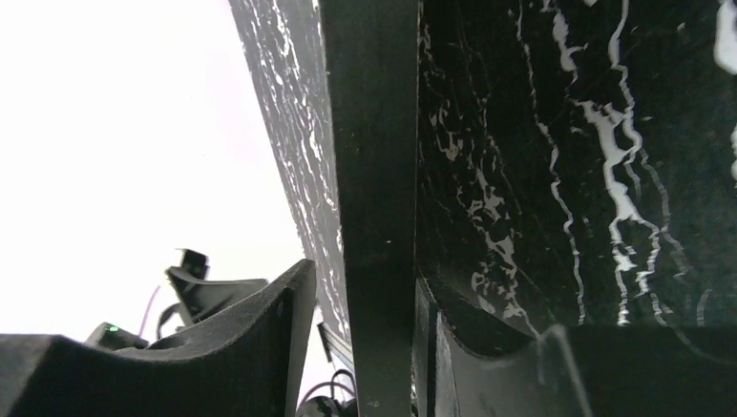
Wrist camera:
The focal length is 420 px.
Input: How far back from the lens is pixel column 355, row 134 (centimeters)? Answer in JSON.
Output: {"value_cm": 9.8}
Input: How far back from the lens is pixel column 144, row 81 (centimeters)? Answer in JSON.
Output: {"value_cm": 76.8}
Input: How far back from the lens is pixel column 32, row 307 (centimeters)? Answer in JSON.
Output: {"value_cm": 70.1}
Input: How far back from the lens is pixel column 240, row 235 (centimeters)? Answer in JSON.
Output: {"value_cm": 83.3}
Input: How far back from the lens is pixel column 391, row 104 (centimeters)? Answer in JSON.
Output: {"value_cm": 9.6}
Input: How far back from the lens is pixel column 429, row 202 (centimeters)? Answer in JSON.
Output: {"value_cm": 36.5}
